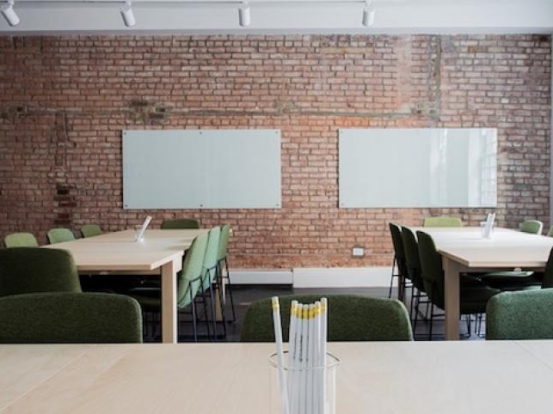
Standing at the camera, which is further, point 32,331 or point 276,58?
point 276,58

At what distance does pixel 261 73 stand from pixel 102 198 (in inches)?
104

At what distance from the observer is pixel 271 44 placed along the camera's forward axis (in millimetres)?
7251

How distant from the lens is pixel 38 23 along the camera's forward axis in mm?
7145

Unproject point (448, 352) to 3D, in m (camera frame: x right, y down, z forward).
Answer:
(0.45, 0.38, 1.42)

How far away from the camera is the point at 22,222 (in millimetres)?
7511

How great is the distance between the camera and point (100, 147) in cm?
737

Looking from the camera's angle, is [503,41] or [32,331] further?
[503,41]

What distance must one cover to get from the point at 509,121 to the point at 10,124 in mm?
6495

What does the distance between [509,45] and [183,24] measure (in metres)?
4.20

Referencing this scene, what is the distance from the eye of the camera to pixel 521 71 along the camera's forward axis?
7140mm

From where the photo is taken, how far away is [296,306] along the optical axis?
87 cm

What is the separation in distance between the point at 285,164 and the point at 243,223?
94 cm

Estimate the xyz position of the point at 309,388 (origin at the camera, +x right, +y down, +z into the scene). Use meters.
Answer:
(0.05, 0.28, 0.85)

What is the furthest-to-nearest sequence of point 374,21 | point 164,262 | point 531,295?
point 374,21
point 164,262
point 531,295

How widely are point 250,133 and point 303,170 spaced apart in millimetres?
830

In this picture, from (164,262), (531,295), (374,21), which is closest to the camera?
(531,295)

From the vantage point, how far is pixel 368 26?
21.6 ft

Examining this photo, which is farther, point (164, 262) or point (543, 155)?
point (543, 155)

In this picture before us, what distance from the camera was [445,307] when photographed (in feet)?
11.2

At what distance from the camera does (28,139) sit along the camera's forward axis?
24.4 feet

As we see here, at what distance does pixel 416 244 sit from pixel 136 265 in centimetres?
217

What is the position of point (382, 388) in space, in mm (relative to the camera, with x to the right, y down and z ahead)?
(222, 381, 1160)
